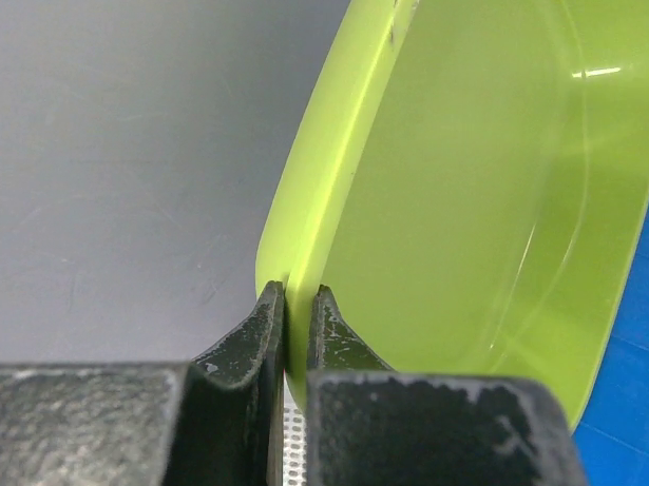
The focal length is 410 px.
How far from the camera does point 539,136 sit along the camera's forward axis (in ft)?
1.052

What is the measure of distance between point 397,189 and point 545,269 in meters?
0.173

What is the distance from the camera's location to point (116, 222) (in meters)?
0.265

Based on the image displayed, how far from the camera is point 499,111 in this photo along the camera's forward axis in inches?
11.04

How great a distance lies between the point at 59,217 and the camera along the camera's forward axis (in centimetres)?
22.7

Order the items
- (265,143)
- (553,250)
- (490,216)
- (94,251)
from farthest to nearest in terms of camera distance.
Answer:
(265,143) → (553,250) → (490,216) → (94,251)

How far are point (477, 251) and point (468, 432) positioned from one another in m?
0.282

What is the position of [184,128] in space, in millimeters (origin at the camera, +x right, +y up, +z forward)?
(-98, 80, 287)

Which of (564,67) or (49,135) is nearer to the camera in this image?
(49,135)

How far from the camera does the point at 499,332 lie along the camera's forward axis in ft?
1.055

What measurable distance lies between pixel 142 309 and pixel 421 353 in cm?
21.2

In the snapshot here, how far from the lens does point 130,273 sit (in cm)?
29.3

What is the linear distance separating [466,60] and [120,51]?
0.197 meters

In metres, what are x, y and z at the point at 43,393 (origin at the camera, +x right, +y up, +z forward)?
(-0.022, -0.012, 0.031)

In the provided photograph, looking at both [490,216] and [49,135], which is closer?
[49,135]

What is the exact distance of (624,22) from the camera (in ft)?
0.949

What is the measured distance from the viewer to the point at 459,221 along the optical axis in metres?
0.276

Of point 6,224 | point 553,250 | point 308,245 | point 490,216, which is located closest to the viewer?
point 308,245

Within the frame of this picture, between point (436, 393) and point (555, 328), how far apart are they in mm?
320

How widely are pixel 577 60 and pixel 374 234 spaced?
23.3cm

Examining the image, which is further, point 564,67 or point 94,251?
point 564,67

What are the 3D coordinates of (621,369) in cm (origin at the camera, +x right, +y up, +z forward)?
(23.6, -10.1, 32.7)

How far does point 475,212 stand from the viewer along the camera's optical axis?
286 mm
